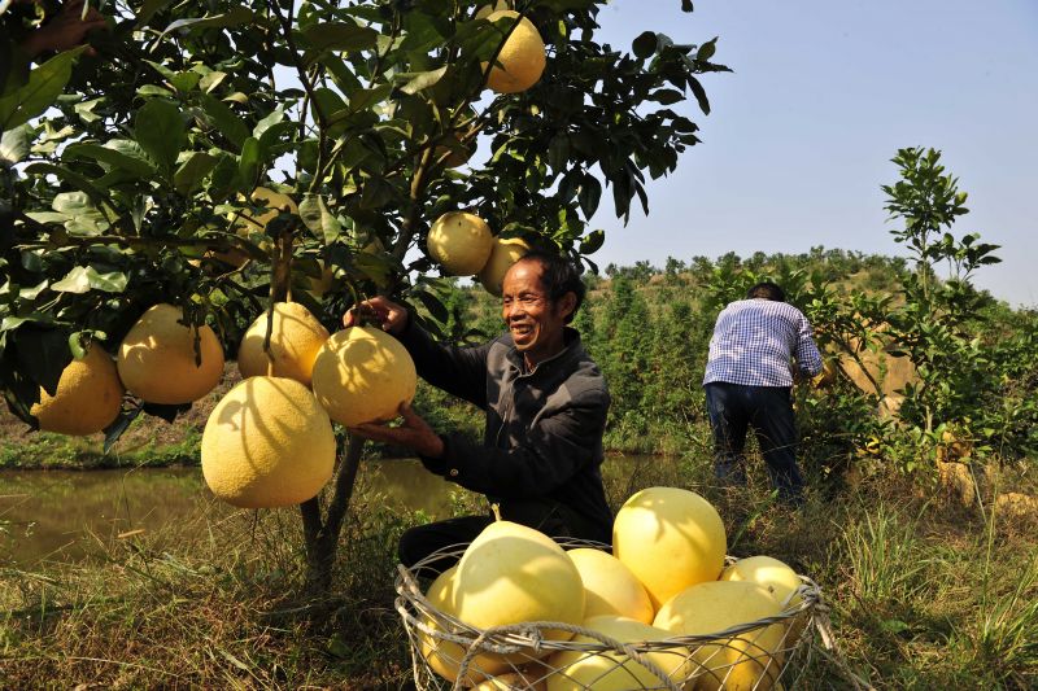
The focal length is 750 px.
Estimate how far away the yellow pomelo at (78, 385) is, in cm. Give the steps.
Opposite edges: (40, 429), (113, 361)
Actual span: about 16.9 cm
Span in pixels = sqrt((113 - 40)^2 + (429 - 361)^2) = 100 px
Distance = focal length * actual span / span in pixels = 750 * 16.9 / 100 = 126.7 cm
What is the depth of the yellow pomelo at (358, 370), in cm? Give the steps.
Opposite edges: (311, 376), (417, 376)
Actual span: about 16.5 cm
Span in pixels = 417 - 311 = 106 px
Distance = focal length * actual span / span in pixels = 750 * 16.5 / 106 = 116.7 cm
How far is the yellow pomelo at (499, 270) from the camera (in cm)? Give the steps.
Opposite edges: (518, 237), (485, 290)
Actual span: about 16.6 cm
Span in pixels = sqrt((518 - 485)^2 + (290 - 237)^2) = 62 px
Distance = focal length * actual span / span in pixels = 750 * 16.6 / 62 = 200.8 cm
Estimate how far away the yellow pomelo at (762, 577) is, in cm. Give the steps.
Opposite edges: (727, 566), (799, 600)
Actual span: about 14.5 cm
Span in pixels = sqrt((799 - 727)^2 + (600 - 566)^2) = 80 px
Distance = focal length * actual span / span in pixels = 750 * 14.5 / 80 = 135.9 cm
